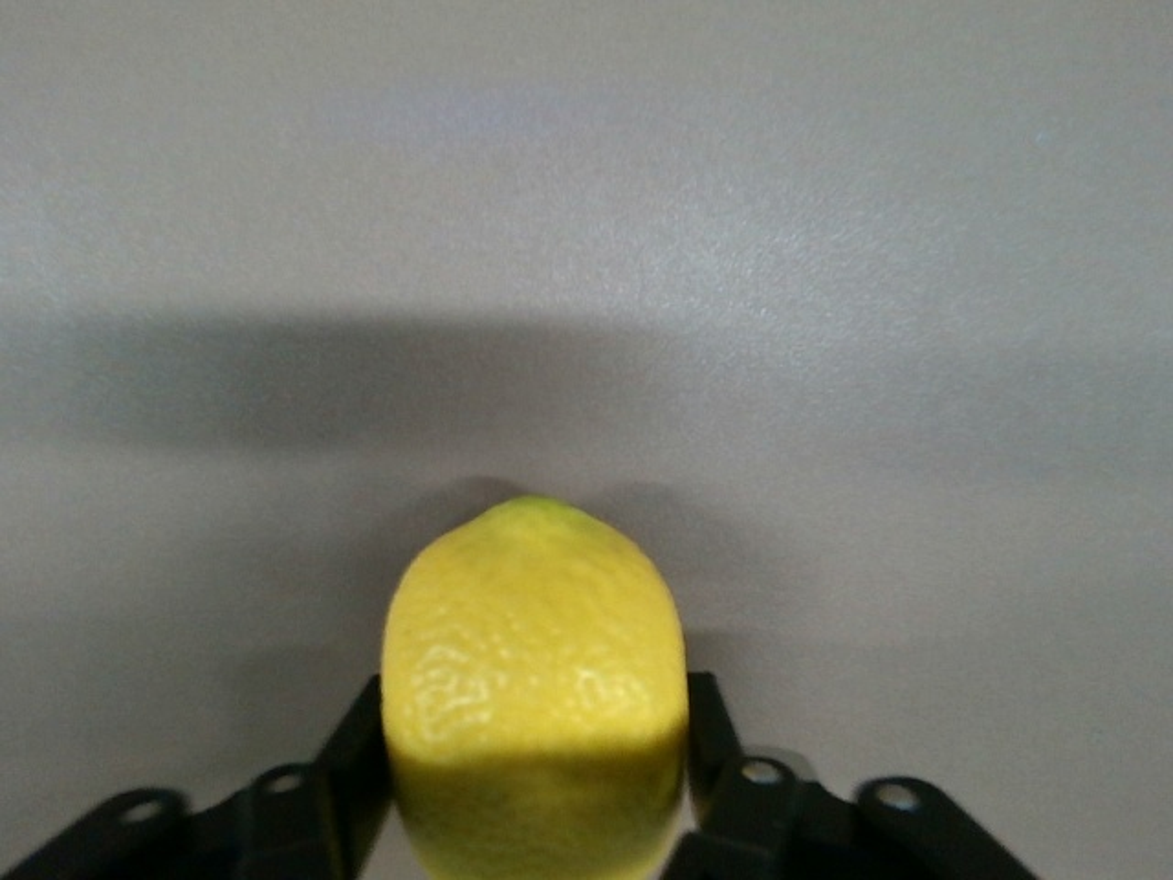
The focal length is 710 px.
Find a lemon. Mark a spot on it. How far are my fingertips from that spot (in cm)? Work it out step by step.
Where the fingertips would meet: at (544, 701), depth ≈ 16.4 cm
Lemon: at (536, 692), depth ≈ 11.6 cm
Ahead = object depth - fingertip depth = 11.6 - 16.4 = -4.8 cm
Right of the fingertips ≈ 0.2 cm
Down from the fingertips ≈ -1.9 cm
Straight-line distance = √(ahead² + right² + down²) = √((-4.8)² + 0.2² + (-1.9)²) = 5.2 cm
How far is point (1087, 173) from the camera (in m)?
0.152
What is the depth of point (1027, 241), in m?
0.154
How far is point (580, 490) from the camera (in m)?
0.160
